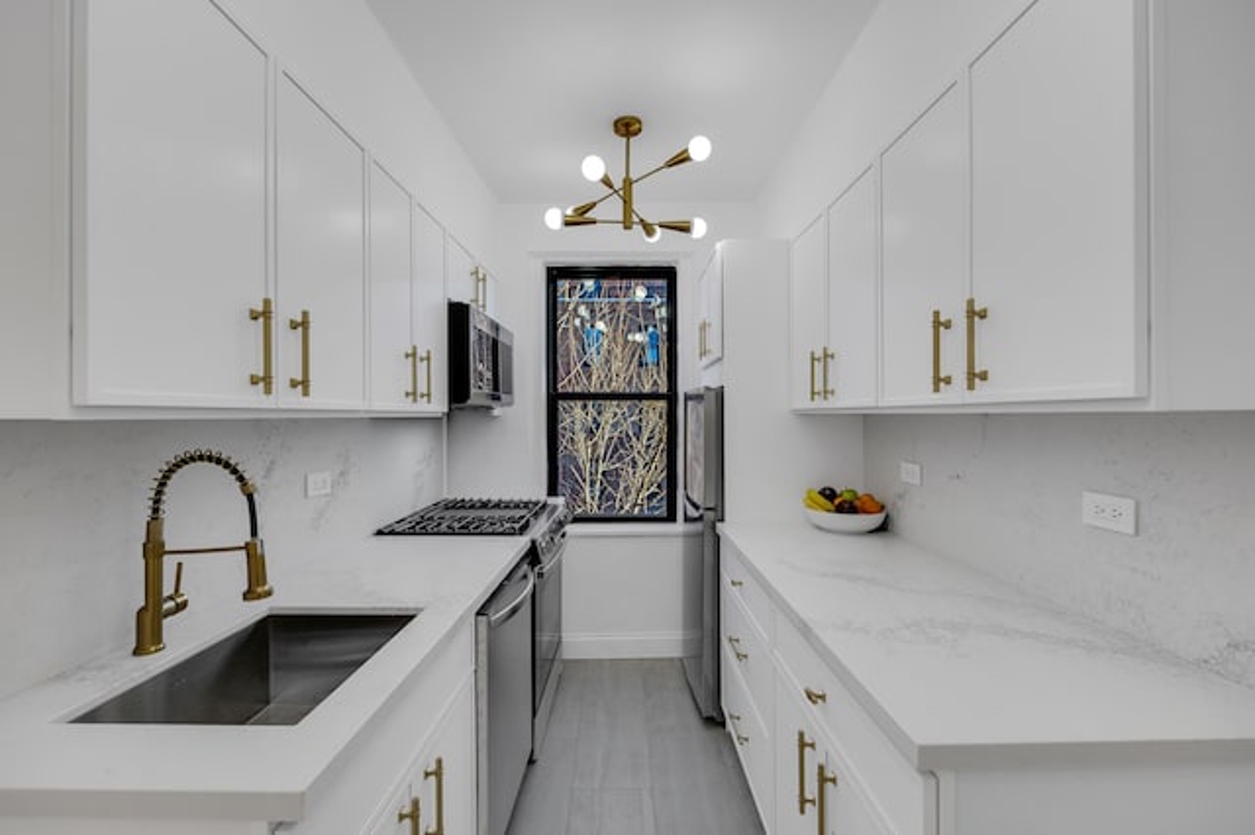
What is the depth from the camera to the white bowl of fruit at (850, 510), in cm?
250.0
